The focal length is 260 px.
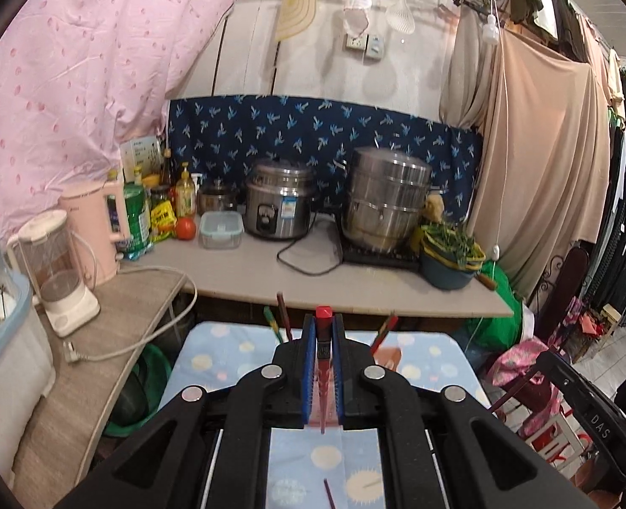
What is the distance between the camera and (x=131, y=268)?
0.592 meters

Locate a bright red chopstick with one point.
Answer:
(324,317)

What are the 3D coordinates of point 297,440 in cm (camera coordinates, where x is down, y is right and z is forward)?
(31.4, -3.0, 35.8)

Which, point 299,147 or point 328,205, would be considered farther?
point 328,205

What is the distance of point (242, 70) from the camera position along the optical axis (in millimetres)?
940

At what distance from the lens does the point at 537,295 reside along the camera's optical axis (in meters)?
1.005

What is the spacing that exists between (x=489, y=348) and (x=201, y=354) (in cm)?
108.9

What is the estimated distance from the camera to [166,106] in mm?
892

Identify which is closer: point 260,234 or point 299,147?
point 260,234

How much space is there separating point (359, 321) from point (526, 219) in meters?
1.035

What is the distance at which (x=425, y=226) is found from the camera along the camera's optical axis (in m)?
0.828

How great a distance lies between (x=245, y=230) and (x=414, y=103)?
966mm

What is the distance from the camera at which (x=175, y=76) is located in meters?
0.798

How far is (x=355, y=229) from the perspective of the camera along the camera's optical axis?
84.2cm

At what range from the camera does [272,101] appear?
92.4 centimetres

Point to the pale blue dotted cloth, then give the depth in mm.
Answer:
(221, 355), 504 mm

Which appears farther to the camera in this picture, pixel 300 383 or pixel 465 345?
pixel 465 345

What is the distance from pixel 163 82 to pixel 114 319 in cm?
89.0

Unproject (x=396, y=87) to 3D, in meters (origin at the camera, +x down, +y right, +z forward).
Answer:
(-0.780, 0.382, 0.987)
